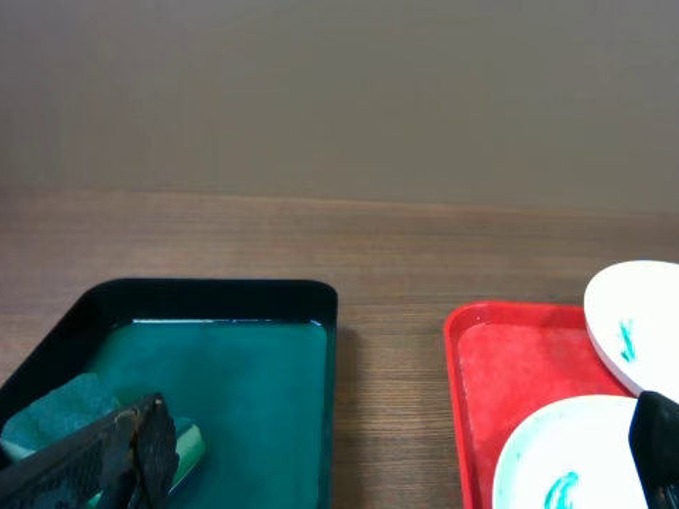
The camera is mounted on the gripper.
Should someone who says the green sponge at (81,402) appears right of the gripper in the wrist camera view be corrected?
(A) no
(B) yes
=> B
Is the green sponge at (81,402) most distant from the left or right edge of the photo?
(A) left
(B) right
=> B
